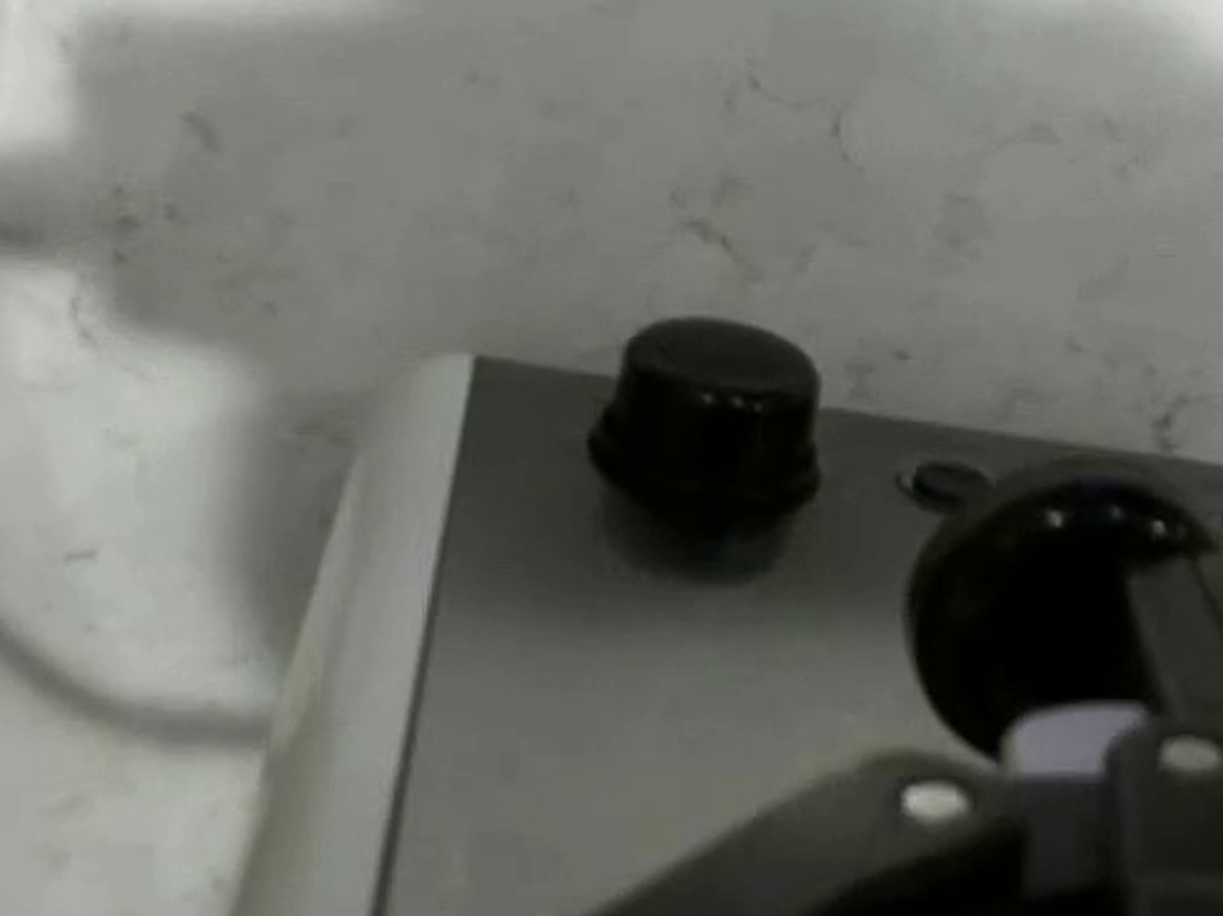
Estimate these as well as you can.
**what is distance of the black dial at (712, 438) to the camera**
0.23 meters

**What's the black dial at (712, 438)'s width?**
0.03 meters

